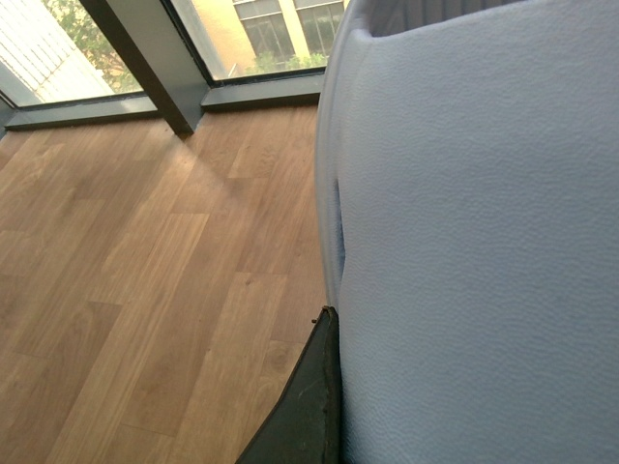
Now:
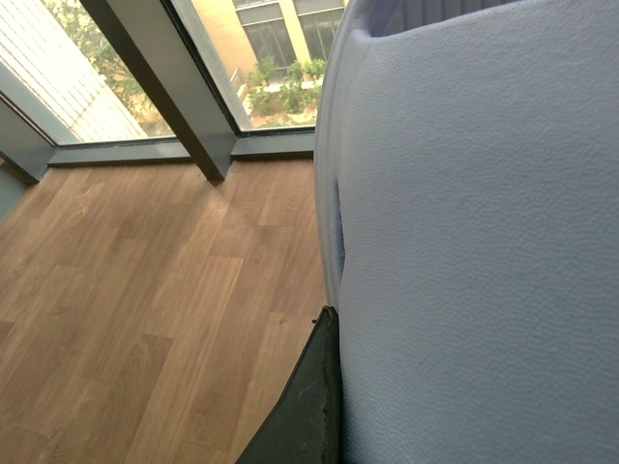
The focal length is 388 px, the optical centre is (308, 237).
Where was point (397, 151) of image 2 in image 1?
moved
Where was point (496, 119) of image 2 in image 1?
moved
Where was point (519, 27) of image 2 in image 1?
moved
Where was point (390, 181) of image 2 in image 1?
moved
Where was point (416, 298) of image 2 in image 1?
moved
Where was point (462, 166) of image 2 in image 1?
moved
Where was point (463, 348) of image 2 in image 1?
moved
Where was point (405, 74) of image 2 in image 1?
moved
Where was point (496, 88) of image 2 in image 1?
moved
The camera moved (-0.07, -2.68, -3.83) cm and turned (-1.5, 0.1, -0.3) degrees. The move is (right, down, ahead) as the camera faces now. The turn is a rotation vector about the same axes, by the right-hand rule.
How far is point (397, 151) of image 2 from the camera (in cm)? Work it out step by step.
Match in image 1: it moved, so can't triangulate
Depth by eye ~ 6.8 cm
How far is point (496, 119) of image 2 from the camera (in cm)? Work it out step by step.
Match in image 1: it moved, so can't triangulate
Depth by eye ~ 6.0 cm
